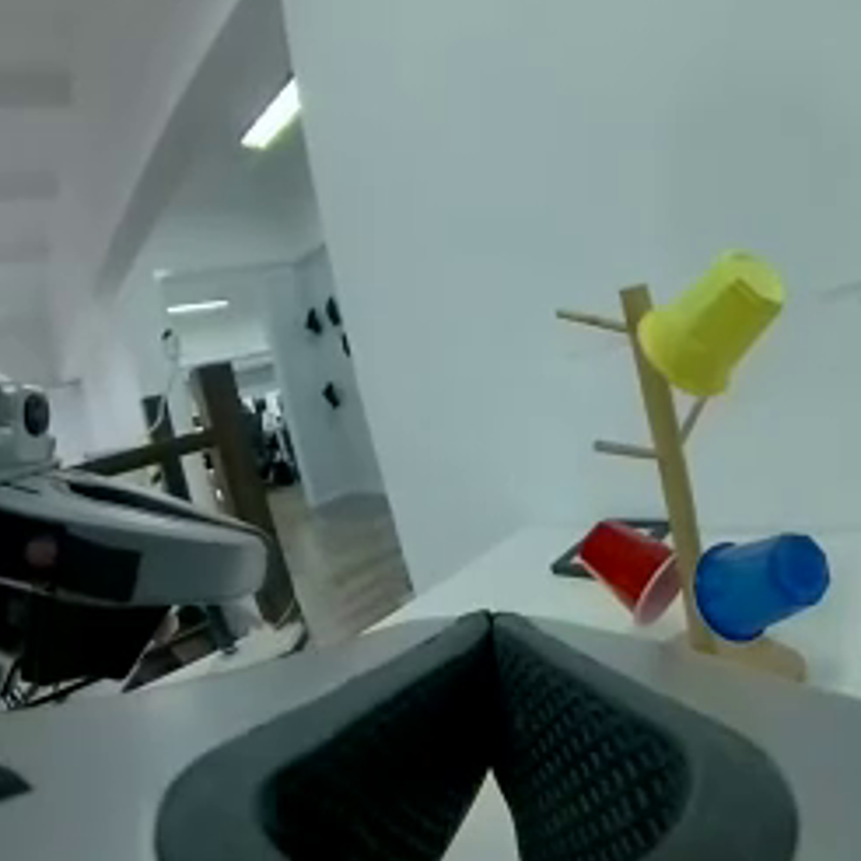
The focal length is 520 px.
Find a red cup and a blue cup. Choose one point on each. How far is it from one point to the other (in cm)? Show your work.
Red cup: at (621, 558), depth: about 41.1 cm
Blue cup: at (754, 589), depth: about 31.2 cm
Offset in the image plane: about 6.9 cm
Depth offset = 41.1 - 31.2 = 9.9 cm
Distance = sqrt(offset in the image plane^2 + depth offset^2) = sqrt(6.9^2 + 9.9^2) = 12.1 cm
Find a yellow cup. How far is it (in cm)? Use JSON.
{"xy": [698, 341], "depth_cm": 30.9}
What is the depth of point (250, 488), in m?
2.055
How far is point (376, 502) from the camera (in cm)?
457.2
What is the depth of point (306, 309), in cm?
498.8
